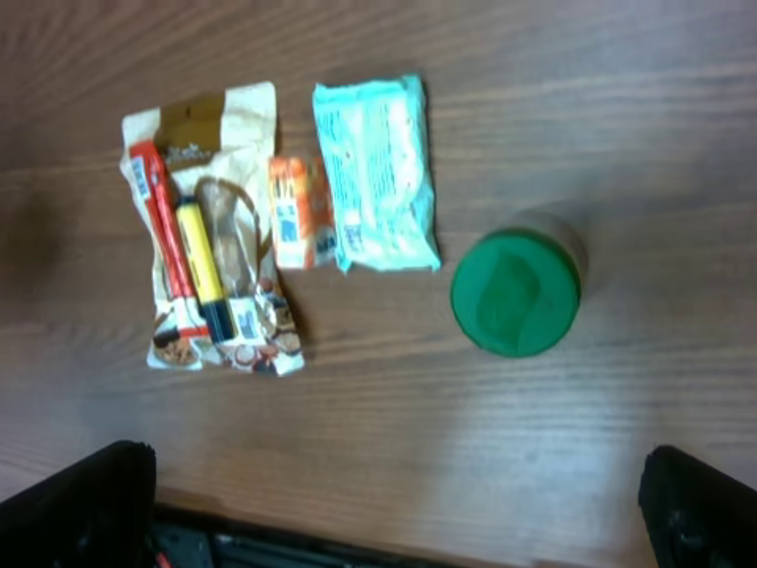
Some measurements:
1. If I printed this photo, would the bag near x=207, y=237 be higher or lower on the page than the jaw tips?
higher
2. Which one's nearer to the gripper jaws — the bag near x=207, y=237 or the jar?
the jar
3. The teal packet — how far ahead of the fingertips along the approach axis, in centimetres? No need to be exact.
about 26 cm
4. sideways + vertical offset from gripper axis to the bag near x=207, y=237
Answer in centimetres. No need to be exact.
left 15 cm and down 6 cm
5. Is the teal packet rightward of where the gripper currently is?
no
